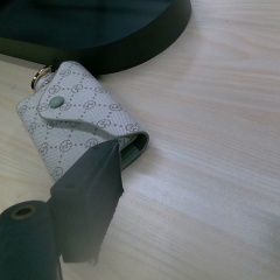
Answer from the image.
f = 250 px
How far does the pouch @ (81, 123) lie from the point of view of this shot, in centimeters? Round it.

18 cm from the camera.

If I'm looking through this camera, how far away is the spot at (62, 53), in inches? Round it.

9 in or so.

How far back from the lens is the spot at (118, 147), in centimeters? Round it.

It's 10 cm away.

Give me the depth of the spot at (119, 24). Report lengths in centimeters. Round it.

27 cm.

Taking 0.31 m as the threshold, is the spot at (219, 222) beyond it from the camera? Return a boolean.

false

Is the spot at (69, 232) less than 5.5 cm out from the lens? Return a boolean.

false

